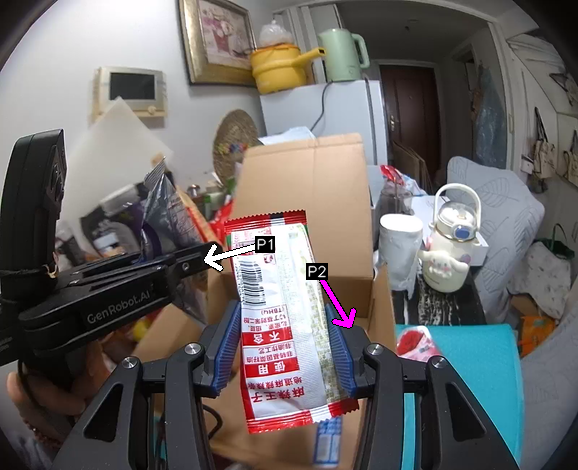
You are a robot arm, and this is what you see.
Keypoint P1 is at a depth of 145 mm.
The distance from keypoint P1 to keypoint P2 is 100 mm.
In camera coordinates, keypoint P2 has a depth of 96 mm.
